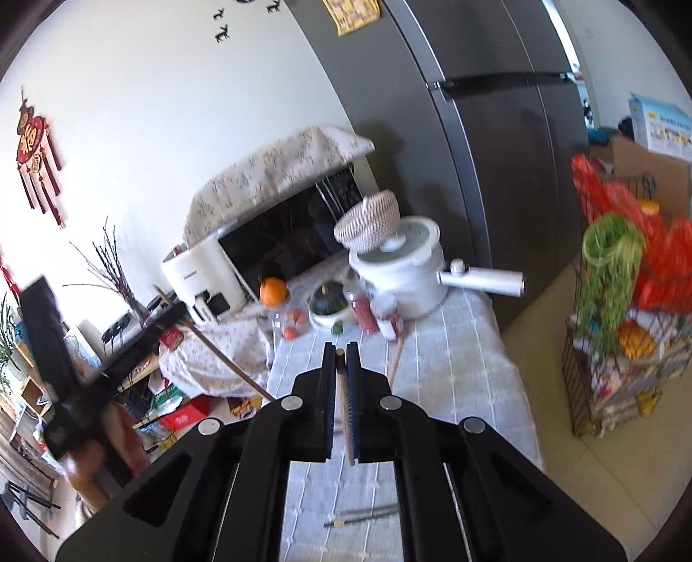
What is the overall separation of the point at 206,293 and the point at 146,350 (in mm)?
758

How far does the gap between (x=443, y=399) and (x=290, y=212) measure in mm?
632

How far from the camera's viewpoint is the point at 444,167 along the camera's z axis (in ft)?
2.044

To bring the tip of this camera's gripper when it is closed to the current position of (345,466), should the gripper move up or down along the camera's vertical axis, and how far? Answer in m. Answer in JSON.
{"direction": "down", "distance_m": 0.314}

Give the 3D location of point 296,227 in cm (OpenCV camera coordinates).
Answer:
(-13.3, -17.5, 78.2)

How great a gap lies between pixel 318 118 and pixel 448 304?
86.8 cm

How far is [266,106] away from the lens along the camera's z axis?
0.854 m

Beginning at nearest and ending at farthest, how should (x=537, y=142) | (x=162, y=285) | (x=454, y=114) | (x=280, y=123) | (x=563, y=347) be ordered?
1. (x=454, y=114)
2. (x=537, y=142)
3. (x=563, y=347)
4. (x=280, y=123)
5. (x=162, y=285)

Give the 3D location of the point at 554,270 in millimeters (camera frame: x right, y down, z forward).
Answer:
(873, -63, 830)

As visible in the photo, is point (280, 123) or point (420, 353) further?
point (280, 123)

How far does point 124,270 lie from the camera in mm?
926

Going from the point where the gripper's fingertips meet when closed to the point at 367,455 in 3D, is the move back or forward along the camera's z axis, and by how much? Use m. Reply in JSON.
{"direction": "back", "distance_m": 0.064}

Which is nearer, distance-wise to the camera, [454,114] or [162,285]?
[454,114]

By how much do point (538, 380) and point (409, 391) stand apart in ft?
1.638

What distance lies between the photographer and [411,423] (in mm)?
67

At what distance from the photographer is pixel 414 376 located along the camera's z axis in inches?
21.25

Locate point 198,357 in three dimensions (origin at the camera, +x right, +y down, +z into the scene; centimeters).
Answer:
(-52.7, 26.3, 85.8)

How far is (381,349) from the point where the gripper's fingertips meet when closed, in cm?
53.5

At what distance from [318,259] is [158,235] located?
28.58 inches

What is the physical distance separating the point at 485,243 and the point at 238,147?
945 mm

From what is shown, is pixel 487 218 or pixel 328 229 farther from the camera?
pixel 328 229

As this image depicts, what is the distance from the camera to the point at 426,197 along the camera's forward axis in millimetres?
798

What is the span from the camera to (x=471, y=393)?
1.460ft

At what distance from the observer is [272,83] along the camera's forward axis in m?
0.812

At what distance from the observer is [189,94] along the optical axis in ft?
2.390

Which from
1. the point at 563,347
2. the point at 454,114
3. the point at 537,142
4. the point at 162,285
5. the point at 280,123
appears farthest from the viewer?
the point at 162,285

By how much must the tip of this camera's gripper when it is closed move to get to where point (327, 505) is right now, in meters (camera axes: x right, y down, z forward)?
(-0.026, 0.371, 0.241)
